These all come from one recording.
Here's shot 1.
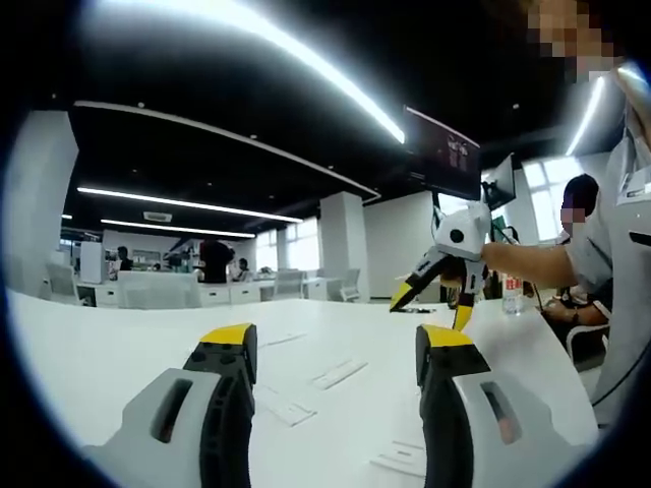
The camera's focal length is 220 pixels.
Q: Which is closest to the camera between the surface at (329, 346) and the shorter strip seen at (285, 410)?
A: The shorter strip seen at (285, 410)
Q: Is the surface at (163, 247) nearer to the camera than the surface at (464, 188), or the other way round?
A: The surface at (464, 188)
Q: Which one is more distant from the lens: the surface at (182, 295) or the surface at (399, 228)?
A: The surface at (399, 228)
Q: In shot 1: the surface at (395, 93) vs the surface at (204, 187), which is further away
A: The surface at (204, 187)
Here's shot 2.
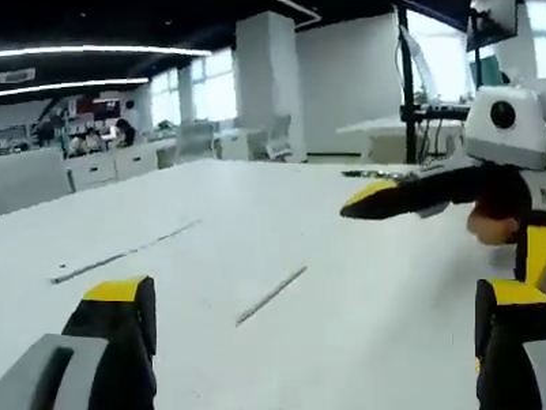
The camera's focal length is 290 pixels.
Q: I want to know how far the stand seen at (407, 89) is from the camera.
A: 0.85 meters
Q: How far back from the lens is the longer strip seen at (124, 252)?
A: 0.39 meters
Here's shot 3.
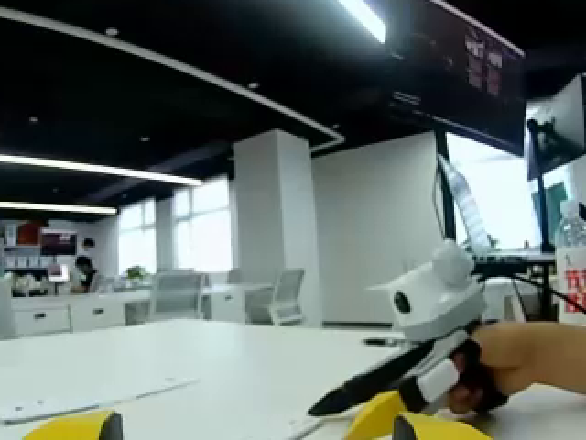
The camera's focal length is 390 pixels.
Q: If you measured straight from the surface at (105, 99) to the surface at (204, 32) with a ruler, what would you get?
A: 1.47 meters
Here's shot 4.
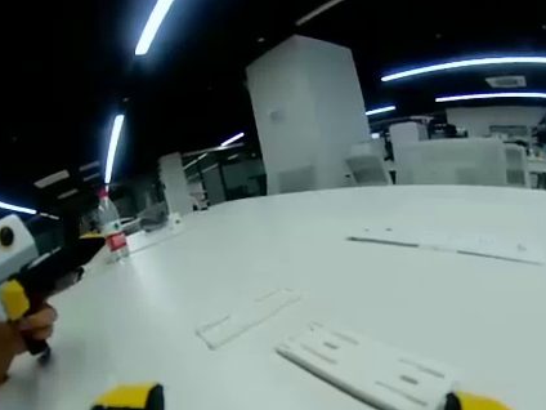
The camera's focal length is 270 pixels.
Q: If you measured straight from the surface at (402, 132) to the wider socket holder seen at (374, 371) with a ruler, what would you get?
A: 2.48 meters
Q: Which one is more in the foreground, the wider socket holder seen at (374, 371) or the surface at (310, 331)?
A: The wider socket holder seen at (374, 371)
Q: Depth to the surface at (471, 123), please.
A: 5.06 meters
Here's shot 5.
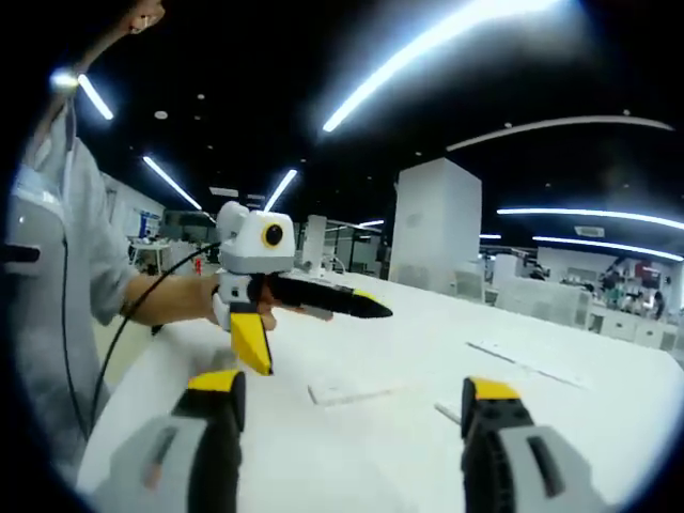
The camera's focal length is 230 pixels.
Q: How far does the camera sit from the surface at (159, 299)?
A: 0.22 meters
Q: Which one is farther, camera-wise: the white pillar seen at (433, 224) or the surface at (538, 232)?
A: The surface at (538, 232)
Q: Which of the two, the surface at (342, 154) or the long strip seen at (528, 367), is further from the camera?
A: The surface at (342, 154)
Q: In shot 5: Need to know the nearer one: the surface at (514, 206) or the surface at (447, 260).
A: The surface at (447, 260)
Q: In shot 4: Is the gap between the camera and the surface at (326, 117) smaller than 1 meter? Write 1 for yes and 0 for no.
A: 0
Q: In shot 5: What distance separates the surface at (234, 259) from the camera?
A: 0.20 meters
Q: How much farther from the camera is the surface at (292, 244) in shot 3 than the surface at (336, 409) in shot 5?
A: 4.60 meters
